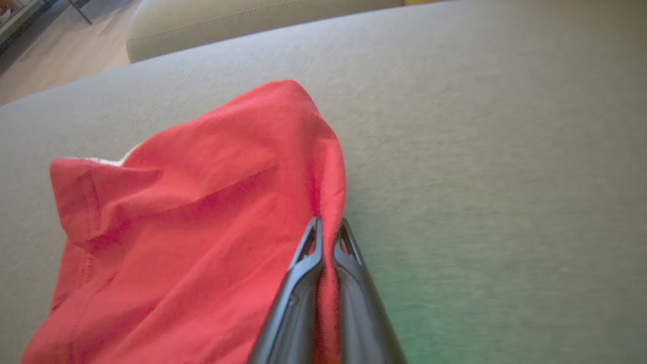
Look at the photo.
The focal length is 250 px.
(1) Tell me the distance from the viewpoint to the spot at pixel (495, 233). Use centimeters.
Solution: 14.3 cm.
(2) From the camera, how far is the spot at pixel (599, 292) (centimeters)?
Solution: 11.9 cm.
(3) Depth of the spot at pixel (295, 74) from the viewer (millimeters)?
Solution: 251 mm.
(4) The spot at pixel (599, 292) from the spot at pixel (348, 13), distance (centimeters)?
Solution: 46.3 cm.
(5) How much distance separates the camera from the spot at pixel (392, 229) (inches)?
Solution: 6.1 in.
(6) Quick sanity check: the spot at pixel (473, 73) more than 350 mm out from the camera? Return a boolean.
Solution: False
